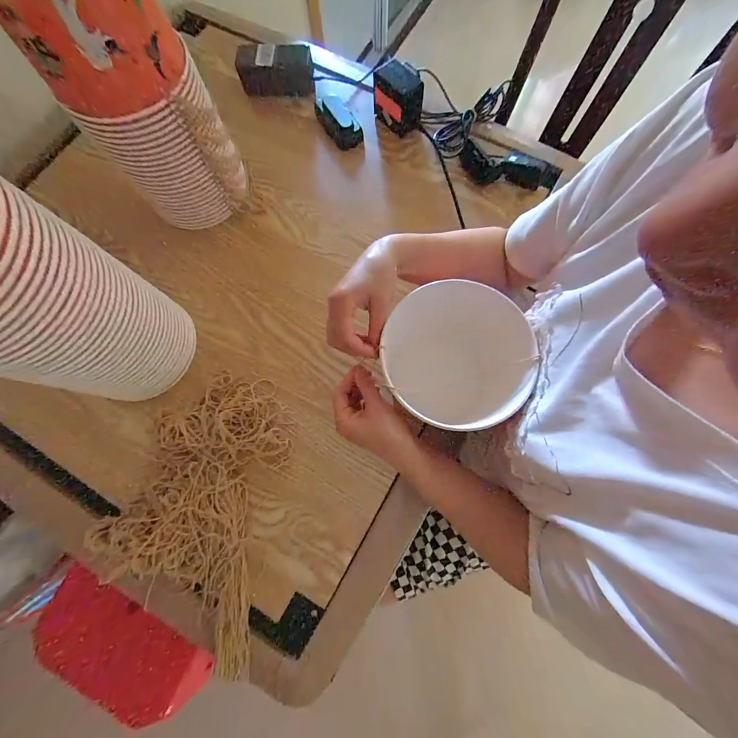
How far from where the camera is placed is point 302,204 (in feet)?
1.792

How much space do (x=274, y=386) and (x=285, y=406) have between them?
3.5cm

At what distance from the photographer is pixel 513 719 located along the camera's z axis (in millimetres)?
446

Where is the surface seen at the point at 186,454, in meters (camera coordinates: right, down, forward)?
(-0.242, 0.113, 0.420)

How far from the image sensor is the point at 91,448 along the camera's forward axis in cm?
44.3

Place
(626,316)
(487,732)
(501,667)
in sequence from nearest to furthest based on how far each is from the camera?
(626,316)
(487,732)
(501,667)

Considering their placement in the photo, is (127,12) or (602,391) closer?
(602,391)

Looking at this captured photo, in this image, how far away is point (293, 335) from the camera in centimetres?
48.5

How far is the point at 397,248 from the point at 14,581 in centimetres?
96.1

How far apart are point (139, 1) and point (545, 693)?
0.994 m

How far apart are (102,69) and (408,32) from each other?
6.597ft

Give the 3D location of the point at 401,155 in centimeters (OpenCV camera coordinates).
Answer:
(5.7, -37.8, 55.8)

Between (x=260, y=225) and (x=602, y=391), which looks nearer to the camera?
(x=602, y=391)

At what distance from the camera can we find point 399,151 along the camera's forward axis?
558mm

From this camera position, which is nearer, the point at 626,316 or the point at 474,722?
the point at 626,316

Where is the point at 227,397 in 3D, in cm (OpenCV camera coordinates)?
(-20.0, 4.0, 44.5)

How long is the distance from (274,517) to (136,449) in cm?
21.7

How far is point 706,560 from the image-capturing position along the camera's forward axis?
0.519 ft

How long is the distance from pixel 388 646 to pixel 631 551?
526mm

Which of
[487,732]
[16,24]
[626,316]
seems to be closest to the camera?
[626,316]

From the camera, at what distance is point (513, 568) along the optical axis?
1.142 feet

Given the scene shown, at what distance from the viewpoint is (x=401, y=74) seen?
49.8 cm

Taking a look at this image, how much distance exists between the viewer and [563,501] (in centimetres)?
26.0
